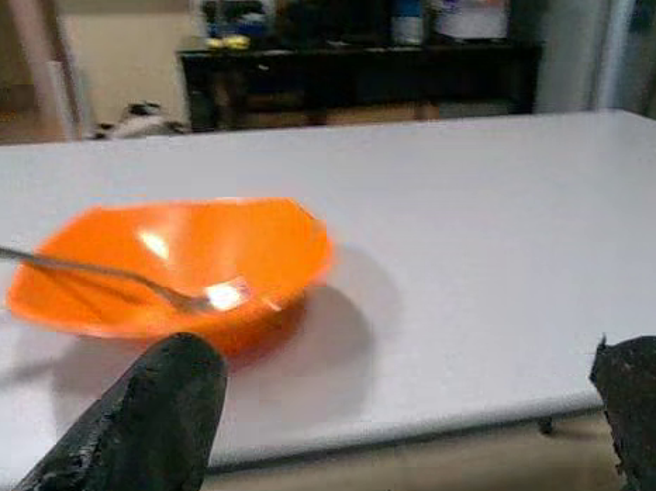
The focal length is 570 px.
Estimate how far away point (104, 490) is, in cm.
6.2
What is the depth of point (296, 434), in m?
0.29
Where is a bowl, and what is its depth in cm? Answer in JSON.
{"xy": [256, 252], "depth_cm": 38.8}
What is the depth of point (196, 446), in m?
0.09
